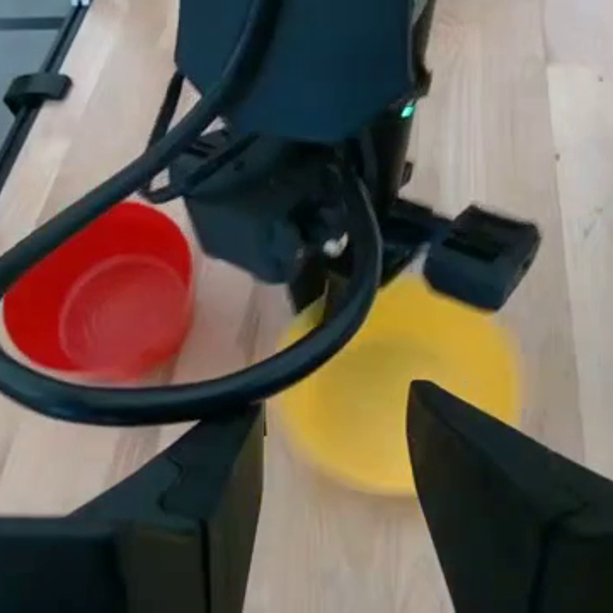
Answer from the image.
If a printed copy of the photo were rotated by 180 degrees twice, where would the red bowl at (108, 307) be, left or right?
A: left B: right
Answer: A
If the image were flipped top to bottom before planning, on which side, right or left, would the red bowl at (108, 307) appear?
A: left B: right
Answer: A
